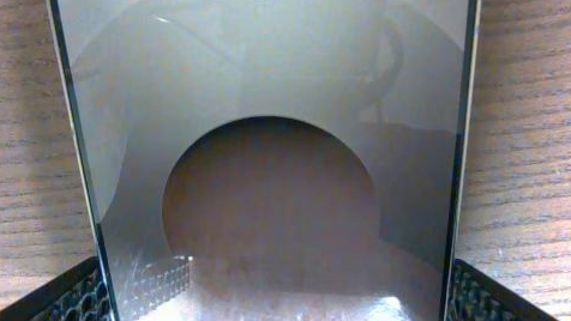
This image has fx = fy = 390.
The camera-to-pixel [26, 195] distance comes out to 0.09 m.
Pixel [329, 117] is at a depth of 0.07 m.
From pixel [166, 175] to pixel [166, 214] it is 0.01 m.
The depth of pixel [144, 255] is 0.09 m.
